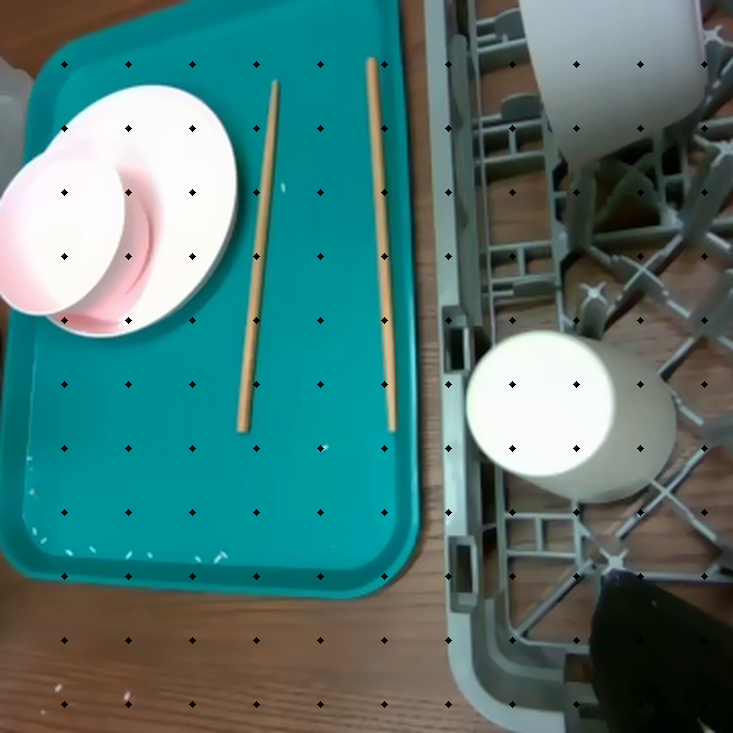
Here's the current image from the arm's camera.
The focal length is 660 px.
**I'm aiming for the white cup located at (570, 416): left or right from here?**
Right.

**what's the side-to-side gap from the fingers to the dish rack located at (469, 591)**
Right: 78 mm.

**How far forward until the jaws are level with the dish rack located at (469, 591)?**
About 133 mm.

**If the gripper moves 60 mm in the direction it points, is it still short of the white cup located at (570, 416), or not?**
Yes.

